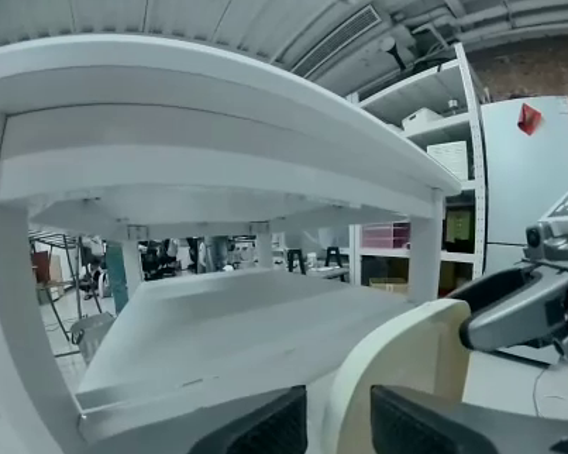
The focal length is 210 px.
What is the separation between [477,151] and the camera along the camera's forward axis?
92.2cm

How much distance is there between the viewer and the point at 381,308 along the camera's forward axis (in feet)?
0.984

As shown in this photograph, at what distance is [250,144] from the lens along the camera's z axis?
0.150 meters

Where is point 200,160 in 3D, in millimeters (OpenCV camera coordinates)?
(-52, -42, 136)

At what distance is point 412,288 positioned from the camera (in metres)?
0.321

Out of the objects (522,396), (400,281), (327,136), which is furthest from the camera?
(400,281)

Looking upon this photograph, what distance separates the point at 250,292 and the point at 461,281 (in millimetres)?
1807

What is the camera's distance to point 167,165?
0.418ft

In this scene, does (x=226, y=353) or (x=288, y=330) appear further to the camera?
(x=288, y=330)

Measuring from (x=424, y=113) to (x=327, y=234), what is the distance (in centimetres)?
132.0

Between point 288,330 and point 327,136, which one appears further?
point 288,330

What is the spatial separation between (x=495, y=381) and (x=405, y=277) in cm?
132.8

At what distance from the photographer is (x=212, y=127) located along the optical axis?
137 millimetres

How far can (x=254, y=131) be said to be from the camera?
150 mm

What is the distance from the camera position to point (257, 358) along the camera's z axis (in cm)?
18.3

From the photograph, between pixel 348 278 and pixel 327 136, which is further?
pixel 348 278

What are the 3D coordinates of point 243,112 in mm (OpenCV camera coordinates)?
(-28, -73, 137)

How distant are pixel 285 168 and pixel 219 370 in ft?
0.597

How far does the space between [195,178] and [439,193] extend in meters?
0.342

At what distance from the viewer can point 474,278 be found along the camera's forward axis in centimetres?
89.1

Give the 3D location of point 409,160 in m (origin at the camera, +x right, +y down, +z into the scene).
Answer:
(0.133, -0.081, 0.211)

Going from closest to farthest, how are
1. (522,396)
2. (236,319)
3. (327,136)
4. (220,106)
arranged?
(220,106) < (327,136) < (236,319) < (522,396)

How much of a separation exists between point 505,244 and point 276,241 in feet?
8.428
